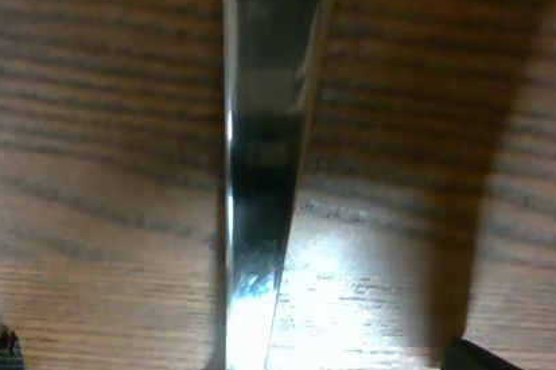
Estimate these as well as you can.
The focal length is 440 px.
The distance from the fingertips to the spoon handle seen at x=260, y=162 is 5 cm.
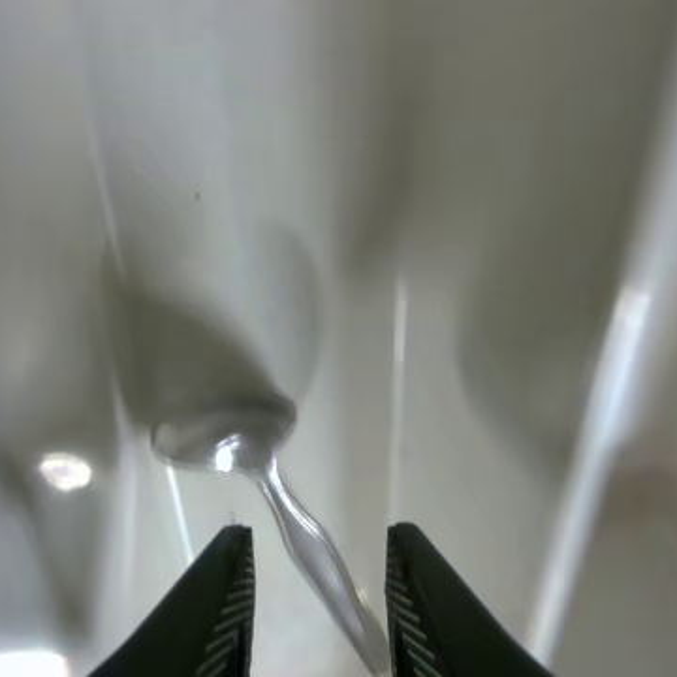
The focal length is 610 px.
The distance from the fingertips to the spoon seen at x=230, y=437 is 4 cm.
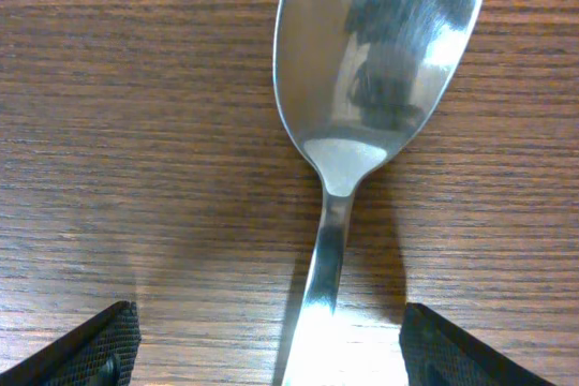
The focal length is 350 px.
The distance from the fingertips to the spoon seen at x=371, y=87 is 6 cm.
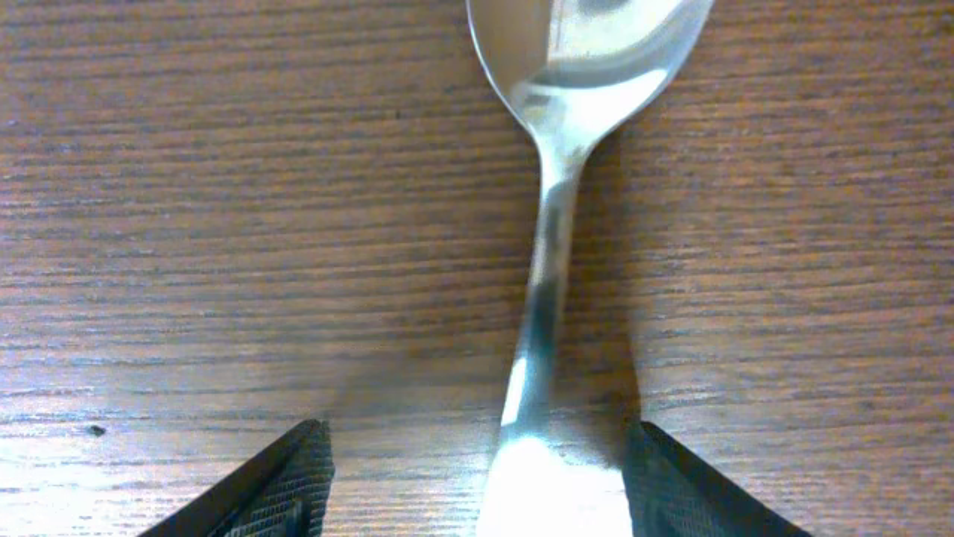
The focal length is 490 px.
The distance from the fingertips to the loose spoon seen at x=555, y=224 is 5 cm.
